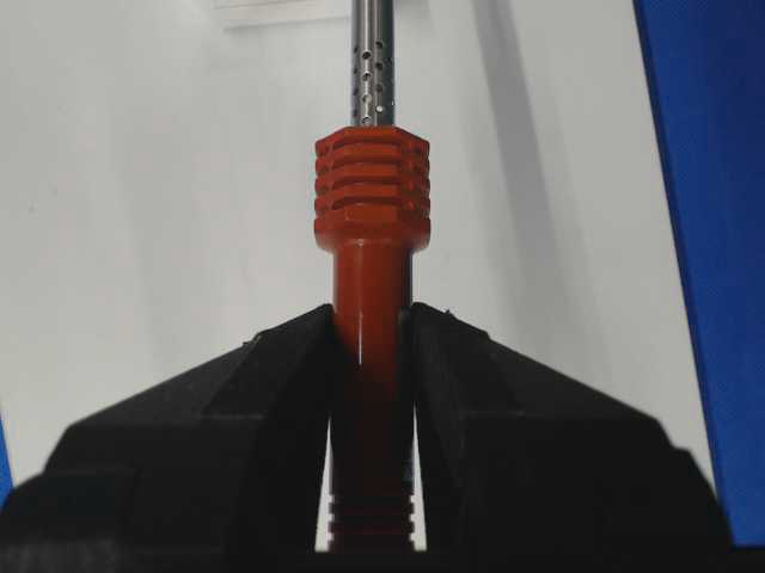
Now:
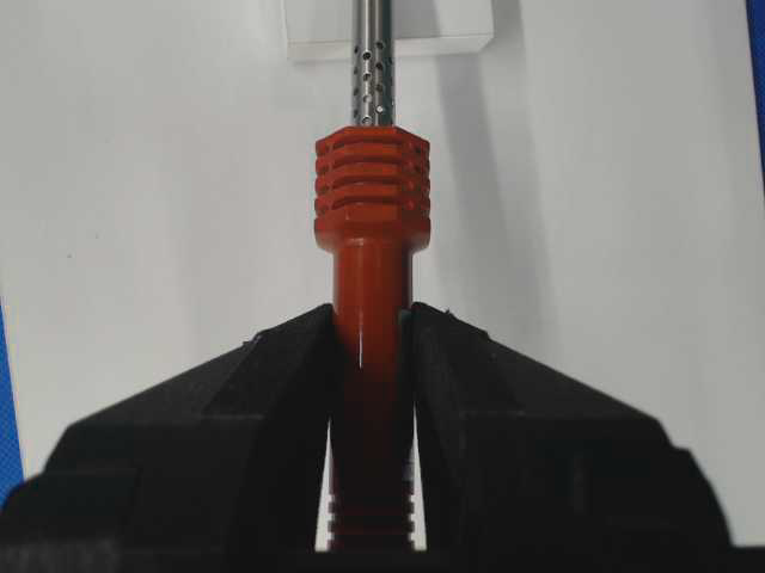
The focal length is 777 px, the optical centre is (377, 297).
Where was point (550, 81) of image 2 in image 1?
[455, 38]
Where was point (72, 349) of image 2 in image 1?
[38, 294]
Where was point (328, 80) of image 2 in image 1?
[256, 45]
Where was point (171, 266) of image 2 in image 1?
[124, 216]
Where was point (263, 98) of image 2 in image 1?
[199, 64]
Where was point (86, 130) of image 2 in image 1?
[42, 99]
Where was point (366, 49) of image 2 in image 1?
moved
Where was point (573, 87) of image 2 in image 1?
[476, 42]
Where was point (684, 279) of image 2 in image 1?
[587, 207]
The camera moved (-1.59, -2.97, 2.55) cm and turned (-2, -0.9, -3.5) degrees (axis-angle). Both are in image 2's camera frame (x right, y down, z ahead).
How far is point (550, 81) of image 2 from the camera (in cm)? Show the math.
Match in image 1: (455, 38)
Lens distortion: small
Corrected for the turn = (455, 38) rotated by (2, 0.9, 3.5) degrees = (485, 13)
Parallax in y = 13 - 81 = -68 px
Pixels from centre = 13 - 297 = -284 px
Depth = (focal length · move down - pixels from centre · move ahead) / parallax = (777 · (-2.97) - (-284) · 2.55) / (-68) = (-2307.69 - (-724.2)) / (-68) = -1583.49 / (-68) = 23.3 cm
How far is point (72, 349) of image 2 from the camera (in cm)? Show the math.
Match in image 1: (38, 294)
Lens distortion: small
Corrected for the turn = (38, 294) rotated by (2, 0.9, 3.5) degrees = (54, 247)
Parallax in y = 247 - 349 = -102 px
Pixels from centre = 247 - 297 = -50 px
Depth = (focal length · move down - pixels from centre · move ahead) / parallax = (777 · (-2.97) - (-50) · 2.55) / (-102) = (-2307.69 - (-127.5)) / (-102) = -2180.19 / (-102) = 21.4 cm
